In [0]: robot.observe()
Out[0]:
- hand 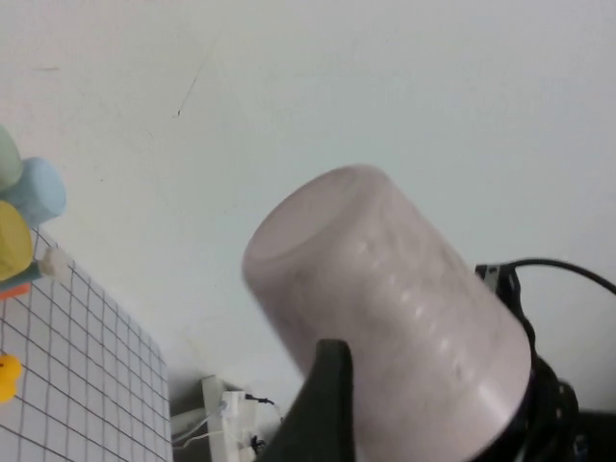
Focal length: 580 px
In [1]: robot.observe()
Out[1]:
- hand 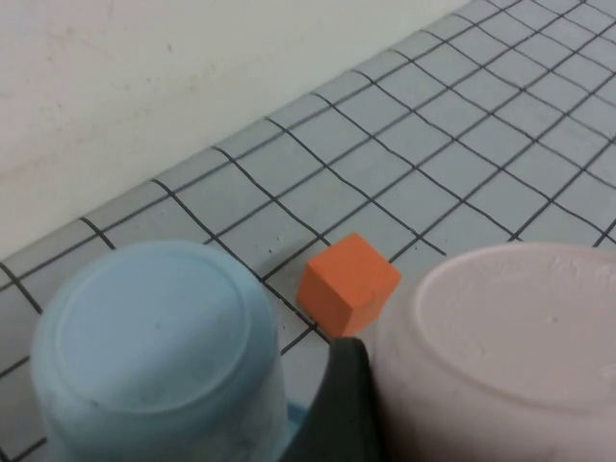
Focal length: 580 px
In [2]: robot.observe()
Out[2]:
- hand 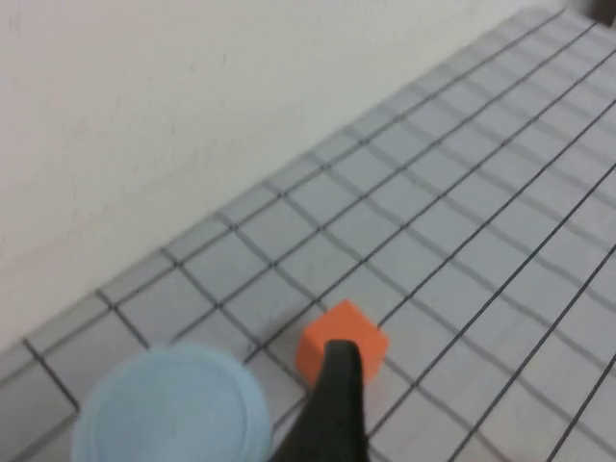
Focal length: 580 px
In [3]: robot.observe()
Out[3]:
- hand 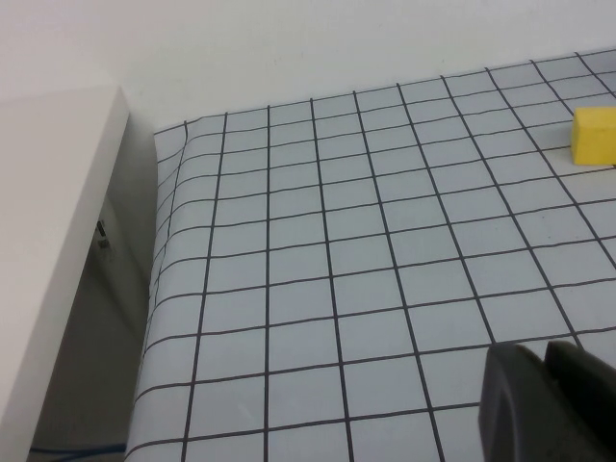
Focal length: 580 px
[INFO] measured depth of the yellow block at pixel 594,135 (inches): 21
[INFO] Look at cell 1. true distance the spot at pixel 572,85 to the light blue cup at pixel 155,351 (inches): 24
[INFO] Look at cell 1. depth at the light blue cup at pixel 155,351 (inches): 6
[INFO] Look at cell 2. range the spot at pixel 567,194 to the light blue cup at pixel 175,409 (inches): 19
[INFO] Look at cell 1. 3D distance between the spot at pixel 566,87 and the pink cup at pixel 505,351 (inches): 24
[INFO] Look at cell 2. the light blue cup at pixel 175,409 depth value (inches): 7
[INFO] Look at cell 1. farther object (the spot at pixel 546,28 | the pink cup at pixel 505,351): spot at pixel 546,28
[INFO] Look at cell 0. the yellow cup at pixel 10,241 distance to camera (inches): 13
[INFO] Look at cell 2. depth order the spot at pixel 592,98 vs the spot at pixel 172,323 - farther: spot at pixel 592,98
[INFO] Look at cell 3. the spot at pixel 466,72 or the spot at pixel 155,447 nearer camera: spot at pixel 155,447
